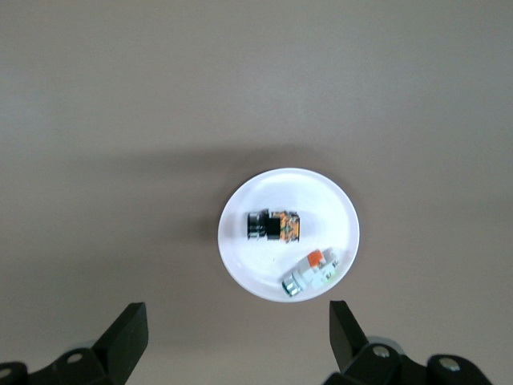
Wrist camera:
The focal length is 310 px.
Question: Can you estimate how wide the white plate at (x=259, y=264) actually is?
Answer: That'd be about 18.6 cm.

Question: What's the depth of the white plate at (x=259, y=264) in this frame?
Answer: It's 43.2 cm away.

